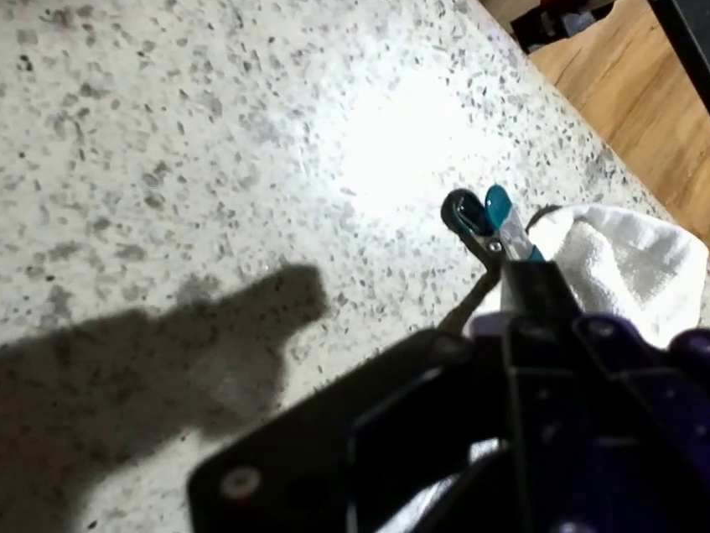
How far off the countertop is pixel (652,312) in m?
Its height is 0.033 m.
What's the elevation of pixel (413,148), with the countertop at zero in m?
It's 0.000 m up.
